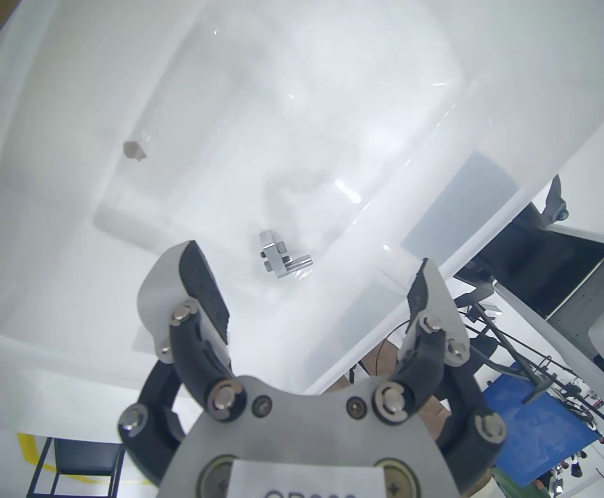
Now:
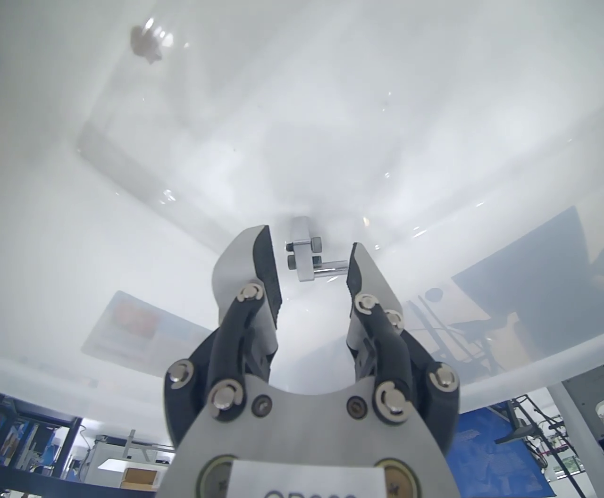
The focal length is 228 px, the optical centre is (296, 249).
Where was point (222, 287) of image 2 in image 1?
moved
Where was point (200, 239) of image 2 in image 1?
hidden
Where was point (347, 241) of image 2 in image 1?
[303, 242]
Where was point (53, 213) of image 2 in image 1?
[79, 275]
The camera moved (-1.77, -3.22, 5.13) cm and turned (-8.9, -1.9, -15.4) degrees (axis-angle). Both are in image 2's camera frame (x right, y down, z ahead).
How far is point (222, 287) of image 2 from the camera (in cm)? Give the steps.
Match in image 1: it moved, so can't triangulate
Estimated depth ≈ 10.3 cm
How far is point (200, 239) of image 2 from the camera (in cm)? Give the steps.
Match in image 1: hidden, so can't triangulate
Estimated depth ≈ 16.0 cm
